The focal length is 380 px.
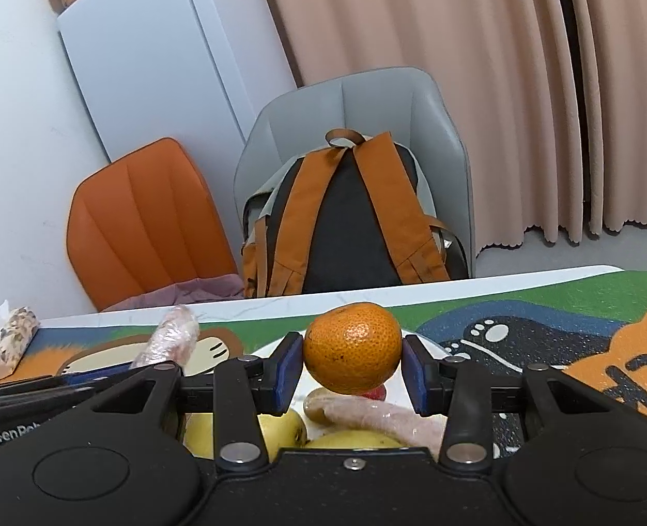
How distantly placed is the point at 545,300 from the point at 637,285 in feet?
0.30

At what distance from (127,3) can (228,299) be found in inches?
33.93

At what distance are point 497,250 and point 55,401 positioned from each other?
5.222 ft

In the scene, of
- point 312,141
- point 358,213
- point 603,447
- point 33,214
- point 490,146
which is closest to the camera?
point 603,447

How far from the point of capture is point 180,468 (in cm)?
5.2

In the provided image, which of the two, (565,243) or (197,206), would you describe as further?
(565,243)

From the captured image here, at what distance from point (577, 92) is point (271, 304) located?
1306mm

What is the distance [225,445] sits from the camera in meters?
0.06

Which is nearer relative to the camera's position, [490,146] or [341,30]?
[341,30]

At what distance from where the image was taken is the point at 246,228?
74.2 cm

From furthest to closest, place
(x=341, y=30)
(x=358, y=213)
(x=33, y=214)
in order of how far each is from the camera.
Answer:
(x=341, y=30), (x=33, y=214), (x=358, y=213)

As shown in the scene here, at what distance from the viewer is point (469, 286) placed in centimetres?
33.7

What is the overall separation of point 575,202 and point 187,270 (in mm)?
1387

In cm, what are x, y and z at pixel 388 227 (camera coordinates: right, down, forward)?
(9.6, -5.3, 56.4)

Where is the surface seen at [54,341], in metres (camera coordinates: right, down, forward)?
(-0.456, 0.134, 0.525)

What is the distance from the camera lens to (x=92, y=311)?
0.99 m

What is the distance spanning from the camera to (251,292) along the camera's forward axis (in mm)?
680

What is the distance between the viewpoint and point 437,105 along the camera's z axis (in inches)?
22.93

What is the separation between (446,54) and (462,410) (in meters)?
1.31

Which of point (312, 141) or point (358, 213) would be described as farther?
point (312, 141)

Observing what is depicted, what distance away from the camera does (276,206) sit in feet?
2.21

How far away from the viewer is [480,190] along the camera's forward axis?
1.35 meters

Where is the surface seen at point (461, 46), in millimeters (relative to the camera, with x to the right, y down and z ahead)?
(447, -717, 1071)
